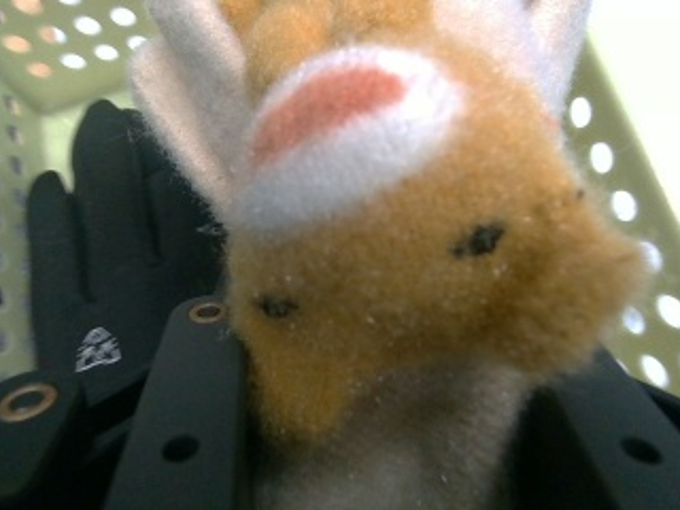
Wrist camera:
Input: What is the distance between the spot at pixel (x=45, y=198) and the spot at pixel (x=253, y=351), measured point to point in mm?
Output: 150 millimetres.
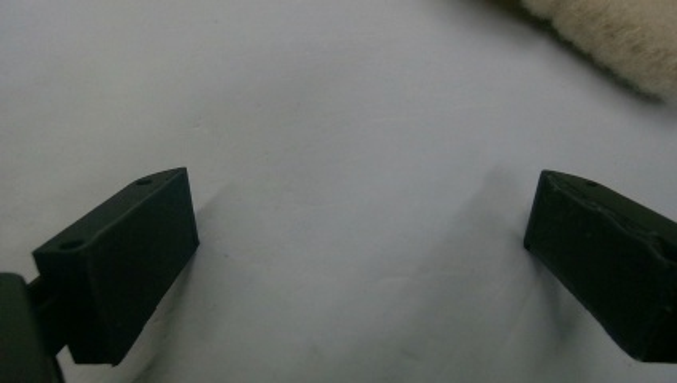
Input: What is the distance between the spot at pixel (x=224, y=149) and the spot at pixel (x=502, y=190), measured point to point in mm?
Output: 87 millimetres.
